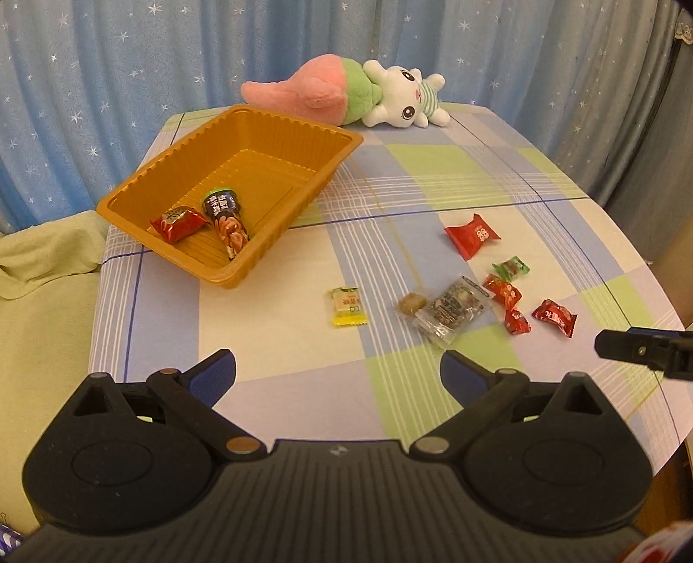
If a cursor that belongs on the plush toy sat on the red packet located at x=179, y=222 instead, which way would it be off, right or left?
Left.
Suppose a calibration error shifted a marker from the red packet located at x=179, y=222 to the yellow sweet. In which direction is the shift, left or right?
Right.
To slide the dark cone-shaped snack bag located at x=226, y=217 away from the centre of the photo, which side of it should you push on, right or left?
Right.
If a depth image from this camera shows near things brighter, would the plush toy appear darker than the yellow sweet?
Yes.
